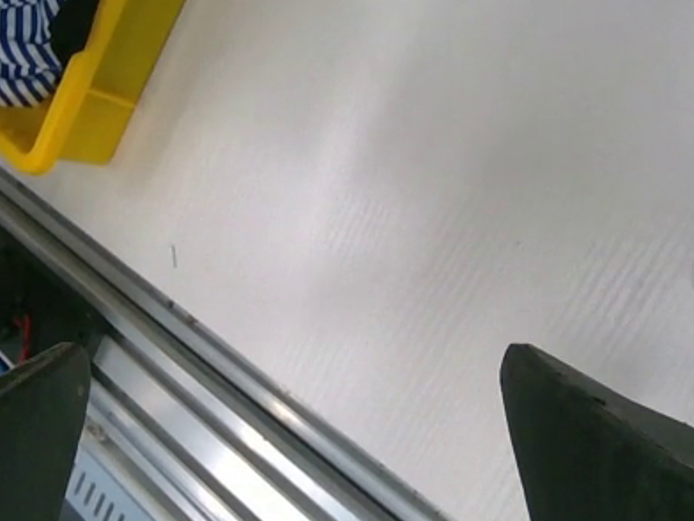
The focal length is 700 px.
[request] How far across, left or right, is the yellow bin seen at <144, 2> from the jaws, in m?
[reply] 0.094 m to the left
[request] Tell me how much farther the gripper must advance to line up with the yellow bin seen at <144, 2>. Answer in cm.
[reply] 30.0 cm
